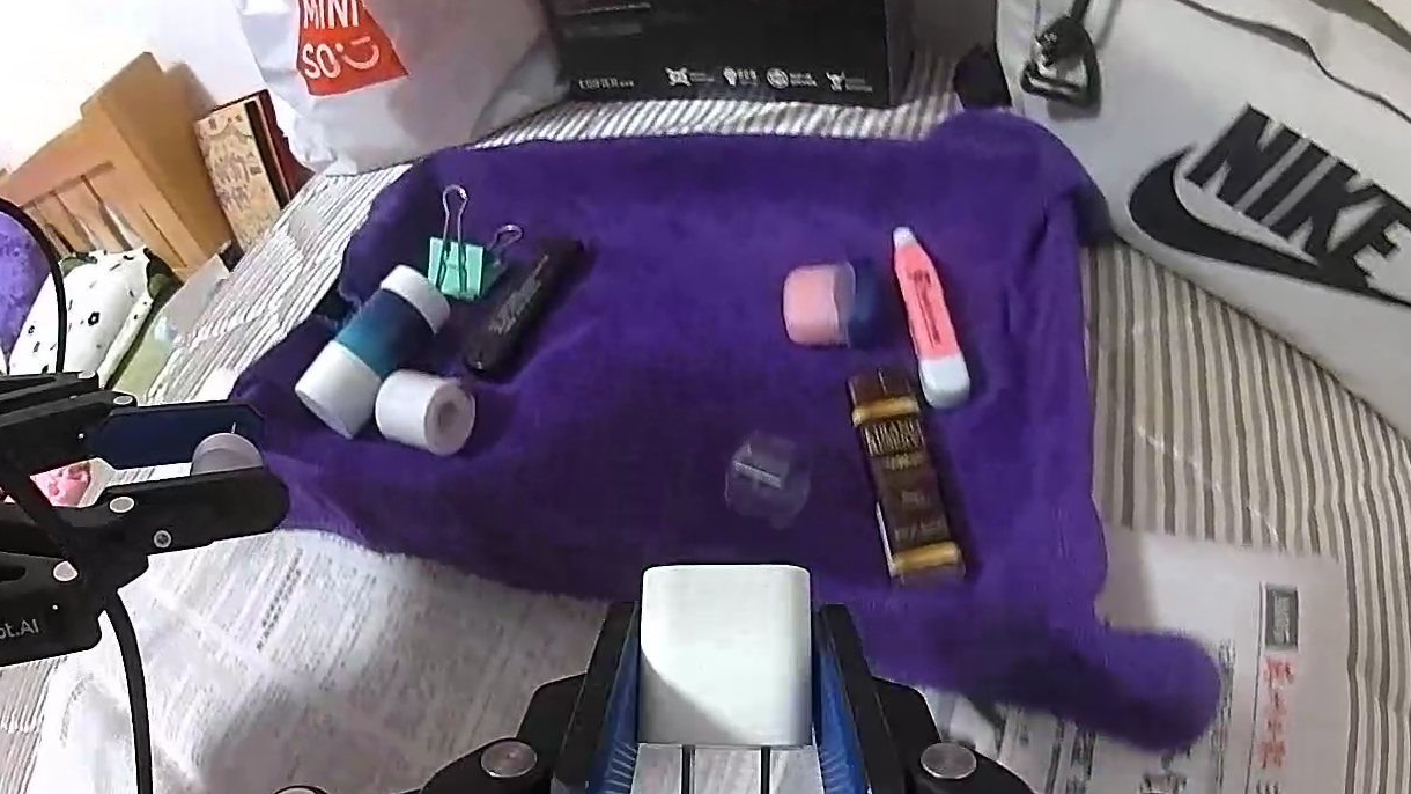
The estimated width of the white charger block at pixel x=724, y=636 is 0.026 m.
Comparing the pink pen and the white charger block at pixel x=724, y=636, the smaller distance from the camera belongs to the white charger block.
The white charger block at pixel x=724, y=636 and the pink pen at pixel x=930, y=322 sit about 0.179 m from each other.
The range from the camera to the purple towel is 0.252 m.
